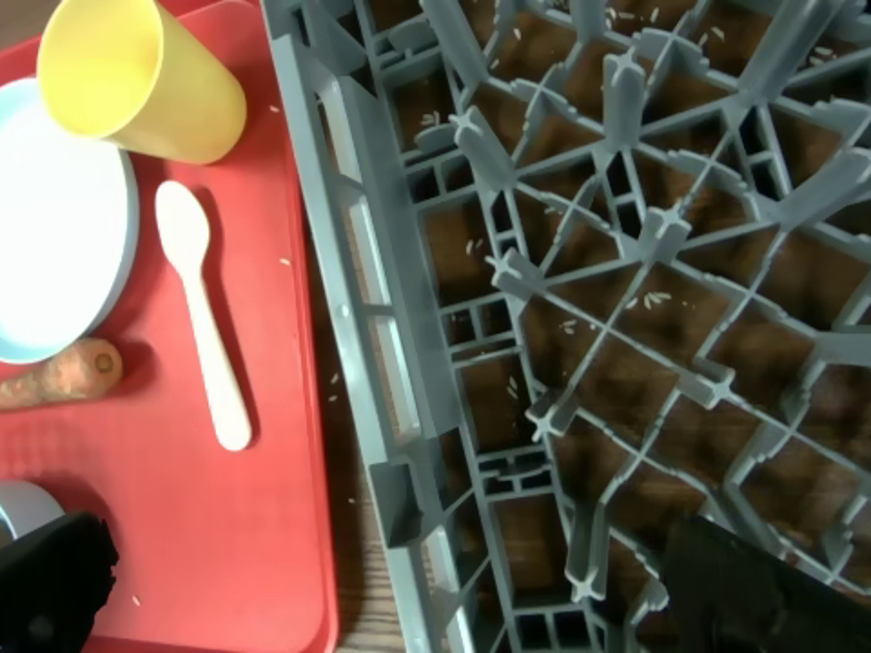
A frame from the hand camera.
(1) which object is farther from the fingertips, the white spoon at 182,220 or the grey rack at 387,178? just the name please.
Solution: white spoon
(2) I need the red tray at 215,514 lined up with the gripper without moving the gripper. Should I move it left or right, as it appears in the image?
Solution: right
(3) Which direction, right or left, gets the grey rack at 387,178 over to the carrot at 77,378?
Solution: left
(4) The carrot at 77,378 stays where it is. Does the white spoon at 182,220 need to move up or down in the image to get there?
Solution: down
